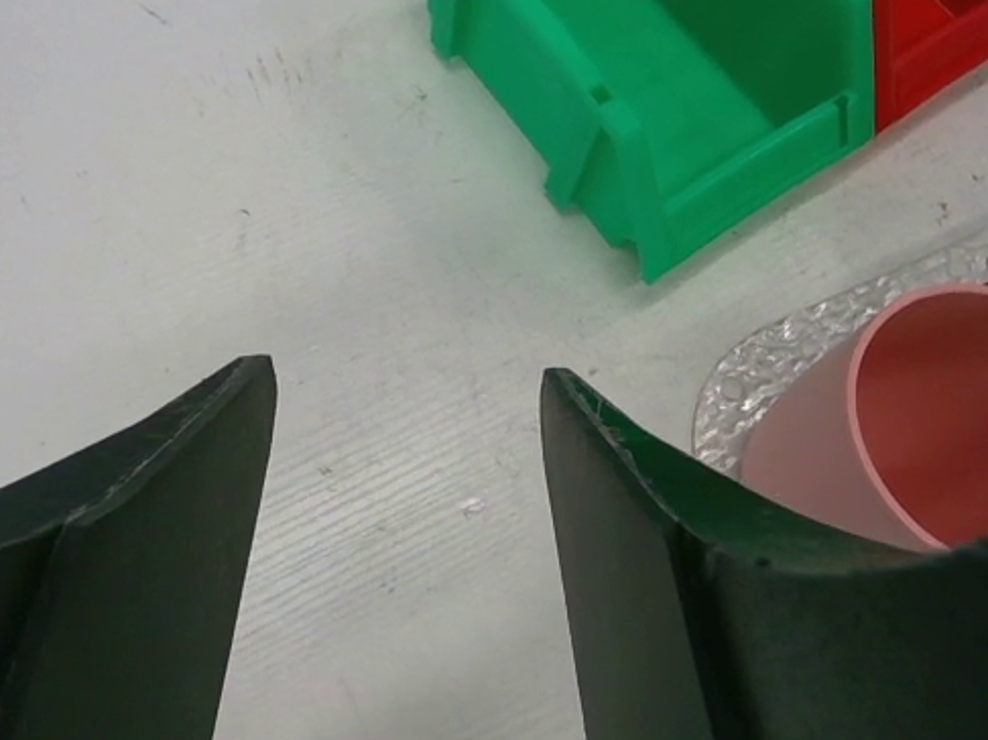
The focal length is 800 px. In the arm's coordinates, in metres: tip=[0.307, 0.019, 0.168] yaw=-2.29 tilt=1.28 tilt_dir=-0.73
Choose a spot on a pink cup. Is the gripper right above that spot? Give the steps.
Pink cup: at (934, 434)
Spot straight below the gripper: (409, 502)
Offset right in the image ~ 0.178 m
Offset up in the image ~ 0.019 m
Image right, in the arm's axes = (cos(yaw), sin(yaw)) = (cos(-2.29), sin(-2.29)) = (-0.659, -0.752)
Image up, in the arm's axes = (-sin(yaw), cos(yaw)) = (0.752, -0.659)
Move = offset right * image right + offset up * image up = 0.178 * (-0.659, -0.752) + 0.019 * (0.752, -0.659) = (-0.103, -0.146) m
New position = tip + move = (0.307, 0.019) + (-0.103, -0.146) = (0.204, -0.127) m
Length of the move = sqrt((-0.103)**2 + (-0.146)**2) = 0.179 m
Lined up (within 0.02 m)? 0.179 >= 0.02, so no
